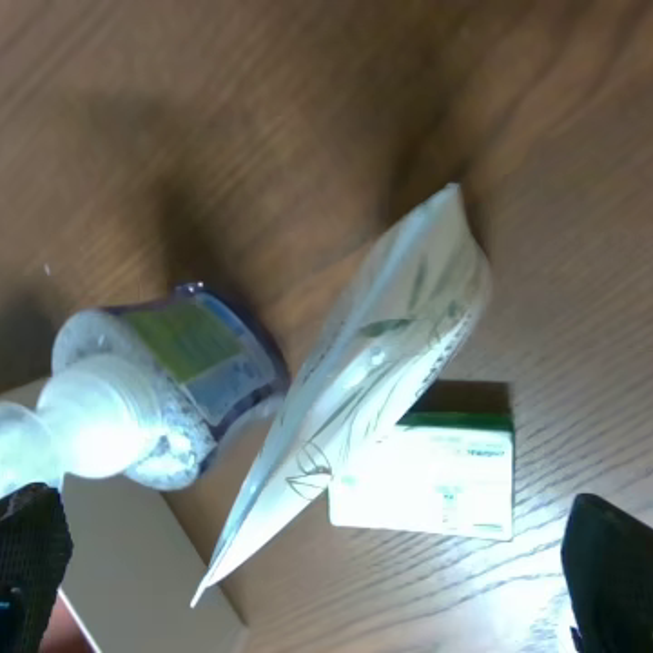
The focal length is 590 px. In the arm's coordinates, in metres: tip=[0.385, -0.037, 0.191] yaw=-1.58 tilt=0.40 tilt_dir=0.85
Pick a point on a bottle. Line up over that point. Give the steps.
Bottle: pixel (169, 369)
Spot straight below the gripper: (437, 328)
Offset right in the image: about -0.091 m
Offset up in the image: about -0.006 m
Image right, in the arm's axes = (cos(yaw), sin(yaw)) = (cos(-1.58), sin(-1.58)) = (-0.009, -1.000)
Image up, in the arm's axes = (-sin(yaw), cos(yaw)) = (1.000, -0.009)
Move = offset right * image right + offset up * image up = -0.091 * (-0.009, -1.000) + (-0.006) * (1.000, -0.009) = (-0.005, 0.091) m
Goal = tip + move = (0.385, -0.037) + (-0.005, 0.091) = (0.380, 0.054) m
Distance to move = sqrt((-0.005)^2 + 0.091^2) = 0.091 m
Already lined up (within 0.02 m)? 0.091 >= 0.02, so no
